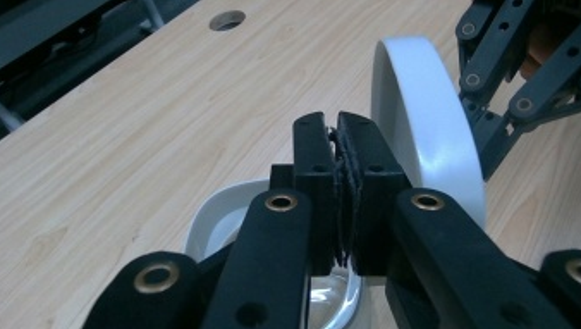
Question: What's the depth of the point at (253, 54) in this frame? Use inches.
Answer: Approximately 17 in

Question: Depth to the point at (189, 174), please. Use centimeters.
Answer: Approximately 33 cm

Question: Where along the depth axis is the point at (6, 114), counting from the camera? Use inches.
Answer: Approximately 60 in

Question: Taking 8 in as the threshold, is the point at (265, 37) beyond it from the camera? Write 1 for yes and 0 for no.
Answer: 1

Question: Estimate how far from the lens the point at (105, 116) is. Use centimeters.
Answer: Approximately 42 cm

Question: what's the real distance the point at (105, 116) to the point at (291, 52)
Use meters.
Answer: Approximately 0.22 m

